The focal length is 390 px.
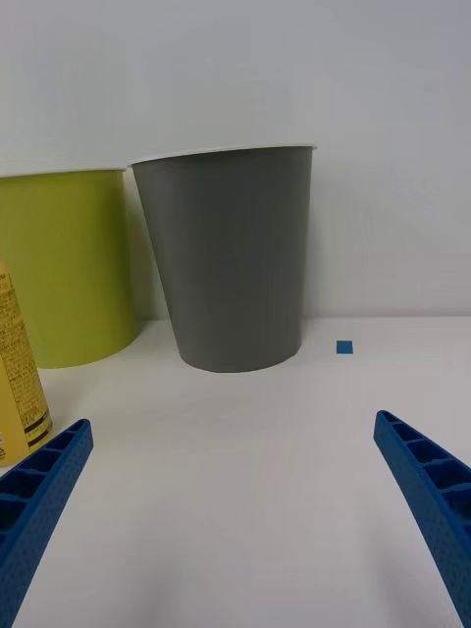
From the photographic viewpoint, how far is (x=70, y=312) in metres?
0.460

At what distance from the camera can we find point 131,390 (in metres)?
0.414

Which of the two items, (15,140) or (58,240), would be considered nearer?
(58,240)

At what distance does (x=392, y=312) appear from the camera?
54.9 centimetres

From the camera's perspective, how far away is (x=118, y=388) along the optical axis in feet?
1.383

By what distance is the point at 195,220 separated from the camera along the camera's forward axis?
36.4 centimetres

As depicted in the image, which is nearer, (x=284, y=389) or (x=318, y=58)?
(x=284, y=389)

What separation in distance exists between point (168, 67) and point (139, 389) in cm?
39.8

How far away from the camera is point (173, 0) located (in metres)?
0.453

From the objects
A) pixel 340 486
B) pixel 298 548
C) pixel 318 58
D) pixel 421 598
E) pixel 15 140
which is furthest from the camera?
pixel 15 140

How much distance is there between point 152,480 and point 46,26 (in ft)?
1.843

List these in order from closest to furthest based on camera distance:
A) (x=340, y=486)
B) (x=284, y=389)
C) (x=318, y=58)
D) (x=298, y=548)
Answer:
(x=298, y=548)
(x=340, y=486)
(x=284, y=389)
(x=318, y=58)

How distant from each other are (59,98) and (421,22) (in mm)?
456

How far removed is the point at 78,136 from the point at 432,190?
1.577 ft

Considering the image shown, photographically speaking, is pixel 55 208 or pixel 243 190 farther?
pixel 55 208

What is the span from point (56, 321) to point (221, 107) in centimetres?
33.7

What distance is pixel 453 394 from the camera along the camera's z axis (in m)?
0.351

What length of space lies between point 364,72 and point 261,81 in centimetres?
12.1

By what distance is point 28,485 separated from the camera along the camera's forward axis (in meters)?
0.119

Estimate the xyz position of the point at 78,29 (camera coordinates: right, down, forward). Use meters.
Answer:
(-0.198, -0.361, 0.483)

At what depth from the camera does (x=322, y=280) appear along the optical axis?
0.551 m

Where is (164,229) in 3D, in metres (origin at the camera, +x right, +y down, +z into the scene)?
(-0.070, -0.086, 0.386)

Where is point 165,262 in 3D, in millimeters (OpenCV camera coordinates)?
(-73, -56, 409)
